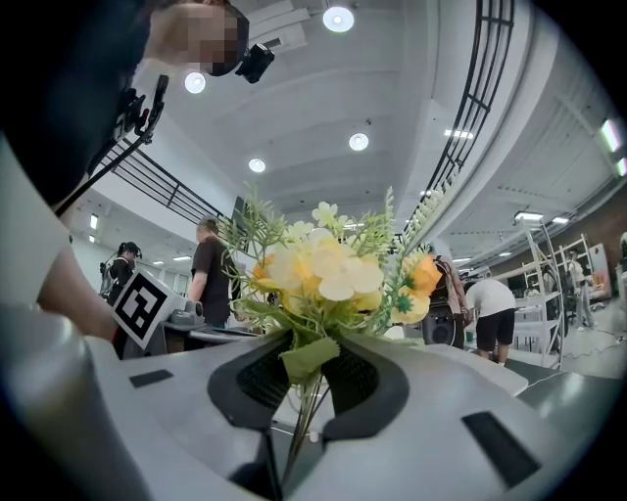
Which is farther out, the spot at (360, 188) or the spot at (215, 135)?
The spot at (360, 188), it's more distant.
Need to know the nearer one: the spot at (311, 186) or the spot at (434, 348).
That would be the spot at (434, 348).
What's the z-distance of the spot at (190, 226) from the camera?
That's 321cm.
